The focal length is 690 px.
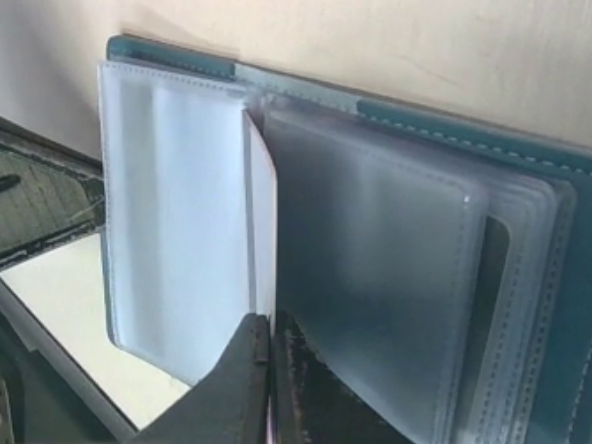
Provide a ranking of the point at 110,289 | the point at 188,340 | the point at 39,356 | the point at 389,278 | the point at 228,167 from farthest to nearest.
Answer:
the point at 39,356 → the point at 110,289 → the point at 188,340 → the point at 228,167 → the point at 389,278

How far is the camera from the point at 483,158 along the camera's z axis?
126mm

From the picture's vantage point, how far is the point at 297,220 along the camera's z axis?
0.506 feet

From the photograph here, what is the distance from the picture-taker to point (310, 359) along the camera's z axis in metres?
0.114

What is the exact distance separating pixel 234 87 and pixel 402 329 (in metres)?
0.071

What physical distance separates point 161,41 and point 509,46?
10.7 cm

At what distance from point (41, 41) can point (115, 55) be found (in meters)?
0.061

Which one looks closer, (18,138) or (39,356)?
(18,138)

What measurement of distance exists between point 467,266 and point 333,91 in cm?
4.7

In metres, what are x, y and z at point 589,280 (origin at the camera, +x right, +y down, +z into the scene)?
(0.048, 0.009, 0.114)

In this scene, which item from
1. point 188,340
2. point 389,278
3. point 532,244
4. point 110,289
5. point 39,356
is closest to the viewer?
point 532,244

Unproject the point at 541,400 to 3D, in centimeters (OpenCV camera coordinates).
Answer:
(4.5, 3.3, 12.7)

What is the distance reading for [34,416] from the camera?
361 millimetres

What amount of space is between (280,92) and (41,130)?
0.148m

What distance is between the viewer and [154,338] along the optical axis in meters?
0.217

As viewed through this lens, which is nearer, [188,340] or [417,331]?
[417,331]

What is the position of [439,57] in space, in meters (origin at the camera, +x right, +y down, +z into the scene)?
(0.025, -0.029, 0.123)

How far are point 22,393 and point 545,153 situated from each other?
32.8 centimetres

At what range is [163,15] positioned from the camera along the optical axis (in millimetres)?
186

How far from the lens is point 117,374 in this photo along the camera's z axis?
27.8 cm

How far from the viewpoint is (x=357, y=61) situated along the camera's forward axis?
13.8 cm

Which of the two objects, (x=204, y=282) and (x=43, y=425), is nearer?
(x=204, y=282)

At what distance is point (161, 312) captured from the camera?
0.209 meters
